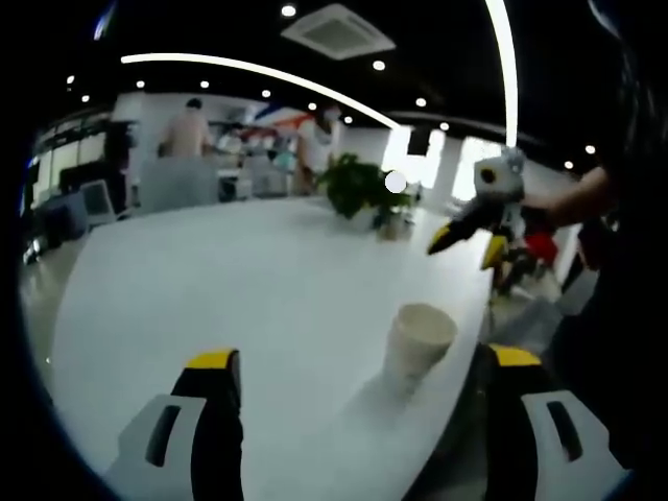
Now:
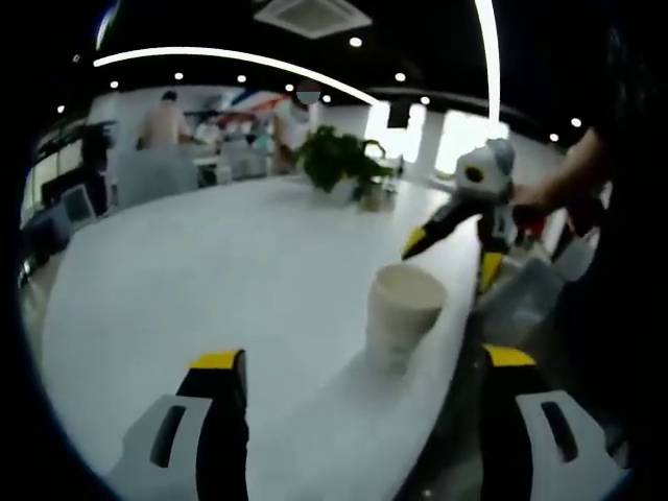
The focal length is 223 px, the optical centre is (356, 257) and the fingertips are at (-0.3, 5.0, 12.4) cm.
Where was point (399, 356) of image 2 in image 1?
[411, 382]
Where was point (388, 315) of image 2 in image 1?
[406, 349]
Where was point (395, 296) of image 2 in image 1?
[413, 333]
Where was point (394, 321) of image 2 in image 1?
[410, 353]
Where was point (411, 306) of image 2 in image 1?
[427, 341]
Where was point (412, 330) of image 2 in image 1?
[425, 360]
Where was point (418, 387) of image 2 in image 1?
[425, 409]
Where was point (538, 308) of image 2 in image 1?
[543, 339]
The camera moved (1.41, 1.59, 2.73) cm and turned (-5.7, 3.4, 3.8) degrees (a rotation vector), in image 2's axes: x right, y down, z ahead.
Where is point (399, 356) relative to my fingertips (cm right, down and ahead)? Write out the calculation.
In image 1: (411, 382)
Lens distortion: too large to triangulate
Depth by eye ≈ 21.6 cm
Right of the camera ≈ 4.5 cm
Down from the camera ≈ 10.5 cm
Offset = (right, down, depth) - fingertips = (4.5, 10.5, 21.6) - (-0.3, 5.0, 12.4) = (4.8, 5.5, 9.2) cm
Between the fingers? no
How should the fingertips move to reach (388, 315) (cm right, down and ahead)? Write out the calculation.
In image 1: (406, 349)
Lens distortion: small
Without the rotation = (406, 349) rotated by (5.7, -3.4, -3.8) degrees = (396, 320)
Disparity in x = 396 - 388 = 8 px, too small to triangulate
Depth by eye ≈ 19.1 cm
Right of the camera ≈ 2.8 cm
Down from the camera ≈ 5.2 cm
Offset = (right, down, depth) - fingertips = (2.8, 5.2, 19.1) - (-0.3, 5.0, 12.4) = (3.1, 0.2, 6.7) cm
Between the fingers? no
